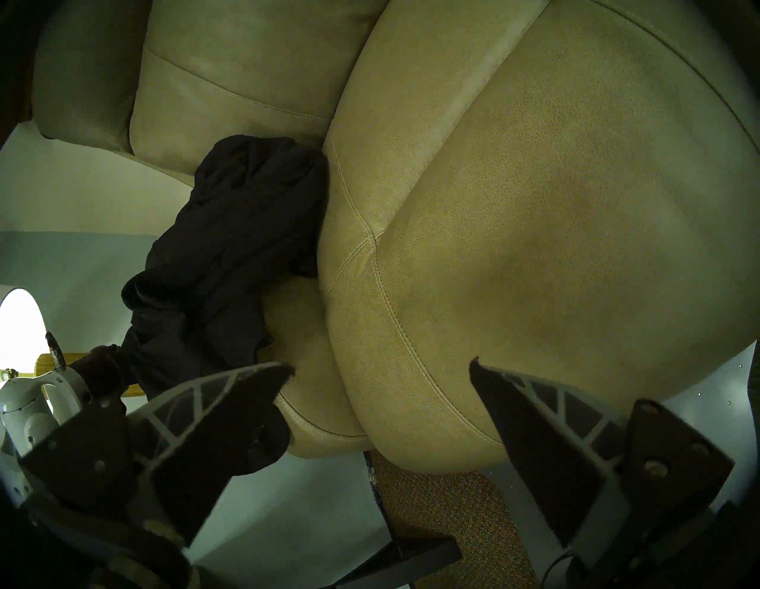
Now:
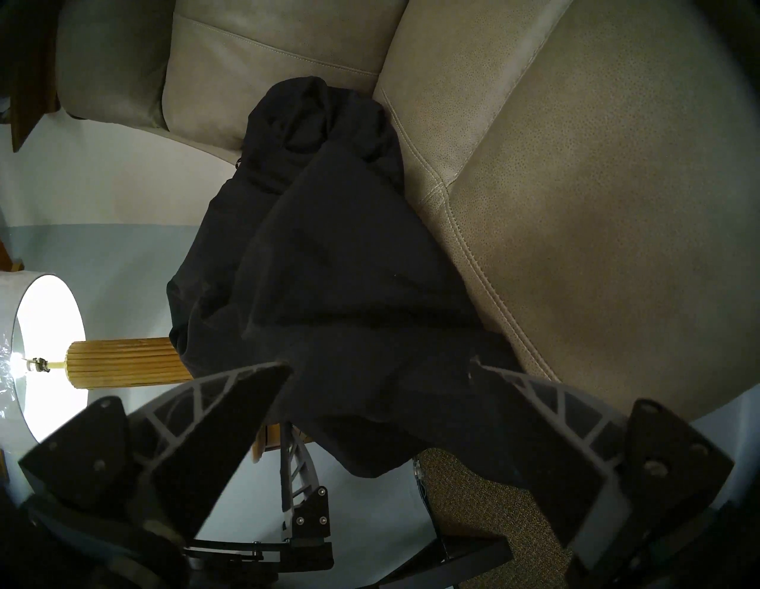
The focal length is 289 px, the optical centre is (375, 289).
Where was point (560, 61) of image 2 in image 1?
[455, 157]
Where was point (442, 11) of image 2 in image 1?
[380, 81]
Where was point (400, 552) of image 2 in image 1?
[357, 555]
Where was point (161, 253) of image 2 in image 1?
[120, 263]
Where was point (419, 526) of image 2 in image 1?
[374, 529]
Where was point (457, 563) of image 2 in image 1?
[408, 562]
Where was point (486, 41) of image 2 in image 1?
[408, 123]
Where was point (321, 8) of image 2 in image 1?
[278, 60]
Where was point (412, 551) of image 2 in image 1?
[369, 554]
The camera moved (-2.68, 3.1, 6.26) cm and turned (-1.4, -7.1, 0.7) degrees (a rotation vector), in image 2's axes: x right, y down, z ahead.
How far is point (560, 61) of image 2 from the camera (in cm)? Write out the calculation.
In image 1: (455, 157)
Lens distortion: too large to triangulate
Estimated depth ≈ 14.9 cm
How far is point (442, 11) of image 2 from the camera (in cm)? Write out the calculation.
In image 1: (380, 81)
Lens distortion: too large to triangulate
Estimated depth ≈ 24.8 cm
